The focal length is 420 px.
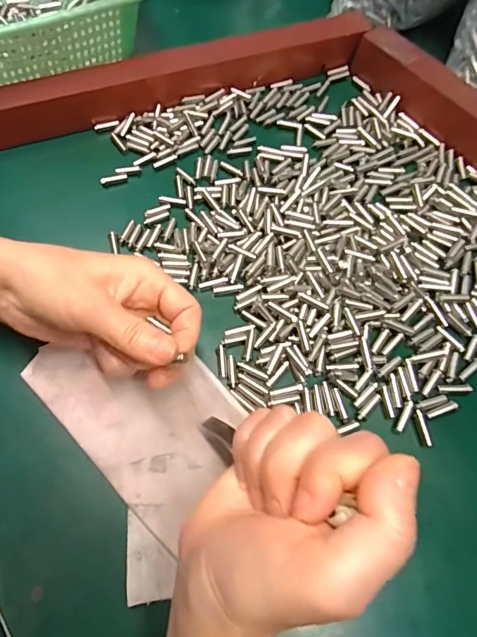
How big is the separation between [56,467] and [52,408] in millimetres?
34

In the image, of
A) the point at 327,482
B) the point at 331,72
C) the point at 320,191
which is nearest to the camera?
the point at 327,482

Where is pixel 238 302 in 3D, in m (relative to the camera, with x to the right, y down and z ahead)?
(-0.002, -0.012, 0.294)

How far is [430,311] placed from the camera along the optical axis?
308mm

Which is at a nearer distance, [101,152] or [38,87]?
[38,87]

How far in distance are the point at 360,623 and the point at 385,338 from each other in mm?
319

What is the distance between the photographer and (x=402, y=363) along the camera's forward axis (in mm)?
293

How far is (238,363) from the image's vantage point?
27.6cm

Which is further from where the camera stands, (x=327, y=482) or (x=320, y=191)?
(x=320, y=191)

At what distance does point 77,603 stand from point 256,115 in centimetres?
37.1

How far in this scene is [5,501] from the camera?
0.231 meters

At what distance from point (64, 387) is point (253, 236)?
169 millimetres

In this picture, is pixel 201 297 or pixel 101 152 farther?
pixel 101 152

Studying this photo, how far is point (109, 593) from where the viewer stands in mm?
224

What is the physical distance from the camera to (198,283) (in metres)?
0.297

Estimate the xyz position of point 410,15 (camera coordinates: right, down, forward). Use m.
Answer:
(0.154, -0.279, 0.400)

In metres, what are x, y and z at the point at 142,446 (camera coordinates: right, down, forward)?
(-0.059, 0.076, 0.252)

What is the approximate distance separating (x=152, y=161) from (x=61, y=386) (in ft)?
0.624

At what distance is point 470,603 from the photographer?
0.409 metres

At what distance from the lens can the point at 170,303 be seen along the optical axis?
0.754 ft

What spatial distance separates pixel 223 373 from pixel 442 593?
1.074ft

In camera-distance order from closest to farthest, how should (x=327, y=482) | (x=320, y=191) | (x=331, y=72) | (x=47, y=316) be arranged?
(x=327, y=482), (x=47, y=316), (x=320, y=191), (x=331, y=72)

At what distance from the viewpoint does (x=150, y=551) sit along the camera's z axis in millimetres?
235
